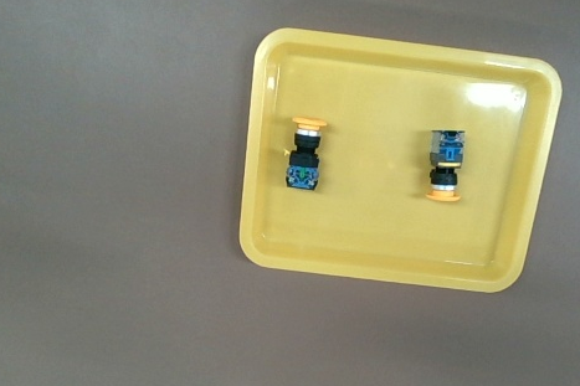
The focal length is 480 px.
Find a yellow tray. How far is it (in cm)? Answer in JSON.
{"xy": [369, 225], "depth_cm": 57.7}
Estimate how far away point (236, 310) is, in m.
0.601
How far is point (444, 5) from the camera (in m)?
0.521
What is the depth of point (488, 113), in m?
0.547
